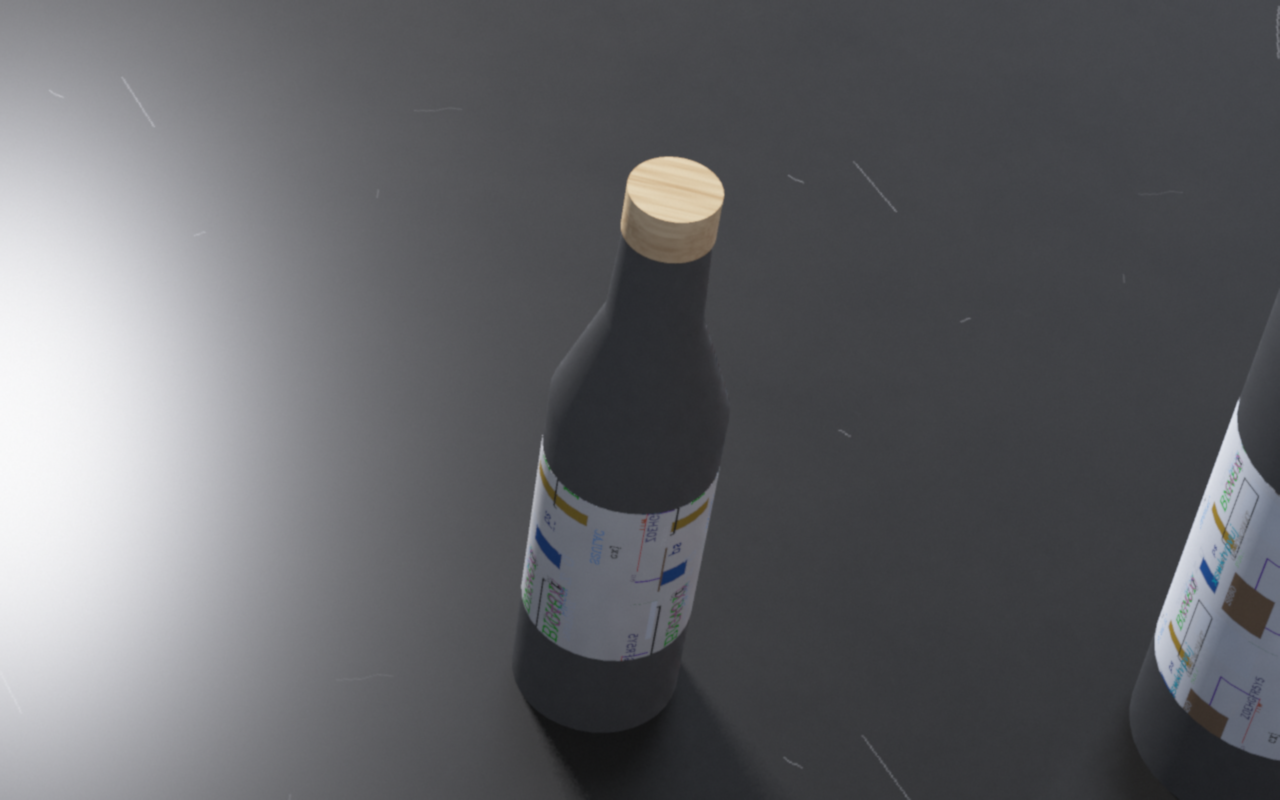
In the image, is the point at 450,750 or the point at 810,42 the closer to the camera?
the point at 450,750

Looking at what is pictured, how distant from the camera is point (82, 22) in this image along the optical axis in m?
1.345

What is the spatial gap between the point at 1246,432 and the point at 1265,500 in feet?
0.075

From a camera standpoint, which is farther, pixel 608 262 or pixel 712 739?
pixel 608 262

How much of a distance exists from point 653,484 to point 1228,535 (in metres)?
0.193

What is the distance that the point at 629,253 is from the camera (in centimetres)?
97.3

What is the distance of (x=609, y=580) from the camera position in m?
1.050

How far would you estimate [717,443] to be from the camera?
1.024 metres

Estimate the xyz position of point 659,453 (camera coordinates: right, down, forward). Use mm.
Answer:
(6, 17, 1009)

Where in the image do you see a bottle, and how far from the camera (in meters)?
(627, 470), 1.012 meters

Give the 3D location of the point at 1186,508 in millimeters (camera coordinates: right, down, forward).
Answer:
(212, 42, 1220)

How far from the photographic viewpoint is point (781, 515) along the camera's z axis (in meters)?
1.192

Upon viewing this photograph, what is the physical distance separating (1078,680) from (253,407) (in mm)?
328

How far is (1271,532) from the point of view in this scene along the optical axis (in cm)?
102.2

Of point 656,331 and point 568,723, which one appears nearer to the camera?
point 656,331

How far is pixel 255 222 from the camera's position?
4.169 feet

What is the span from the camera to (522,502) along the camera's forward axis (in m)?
1.181

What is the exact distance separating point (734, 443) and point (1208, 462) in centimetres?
18.9
